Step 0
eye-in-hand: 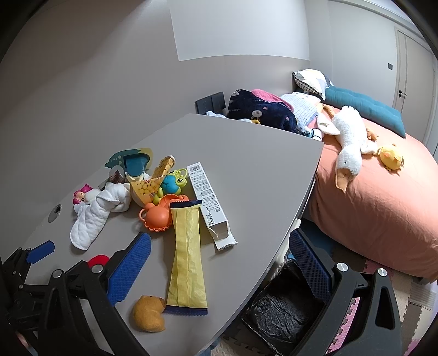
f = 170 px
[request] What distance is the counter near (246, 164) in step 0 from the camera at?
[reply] 32.4 cm.
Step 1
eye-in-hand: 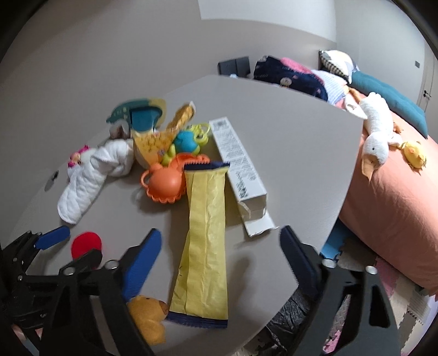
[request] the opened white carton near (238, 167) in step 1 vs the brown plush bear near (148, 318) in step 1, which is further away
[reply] The opened white carton.
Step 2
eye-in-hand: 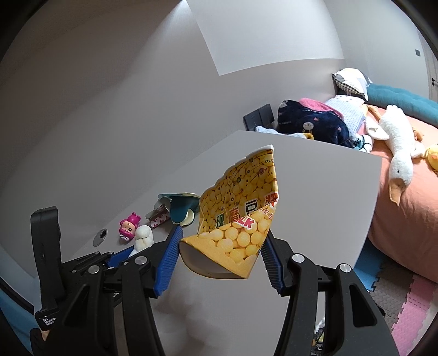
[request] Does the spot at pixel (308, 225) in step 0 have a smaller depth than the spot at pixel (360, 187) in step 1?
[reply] No.
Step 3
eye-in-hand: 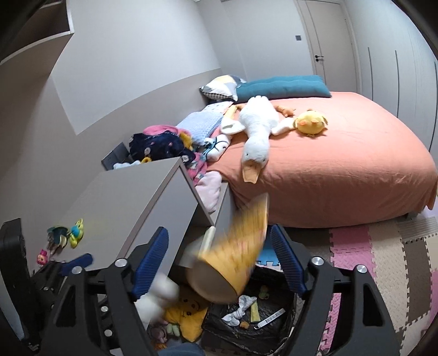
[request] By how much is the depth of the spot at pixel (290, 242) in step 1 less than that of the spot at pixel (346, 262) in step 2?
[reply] 5.9 cm.
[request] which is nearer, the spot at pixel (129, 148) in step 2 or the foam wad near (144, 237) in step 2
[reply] The foam wad near (144, 237) in step 2.
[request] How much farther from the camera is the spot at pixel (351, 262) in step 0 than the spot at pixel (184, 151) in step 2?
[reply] 20.7 cm.
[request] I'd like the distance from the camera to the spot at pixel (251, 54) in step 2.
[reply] 51.9 cm.
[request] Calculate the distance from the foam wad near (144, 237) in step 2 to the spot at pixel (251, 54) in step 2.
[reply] 71.2 cm.
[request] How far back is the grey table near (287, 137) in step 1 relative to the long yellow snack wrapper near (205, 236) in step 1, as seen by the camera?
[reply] 10.4 cm.
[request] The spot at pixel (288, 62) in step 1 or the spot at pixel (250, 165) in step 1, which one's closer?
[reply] The spot at pixel (250, 165) in step 1.
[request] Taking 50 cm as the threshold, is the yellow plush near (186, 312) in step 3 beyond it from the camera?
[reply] Yes.
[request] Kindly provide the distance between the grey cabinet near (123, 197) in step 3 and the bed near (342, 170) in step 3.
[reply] 87.3 cm.
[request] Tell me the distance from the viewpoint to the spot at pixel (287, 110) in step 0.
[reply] 58.4 cm.
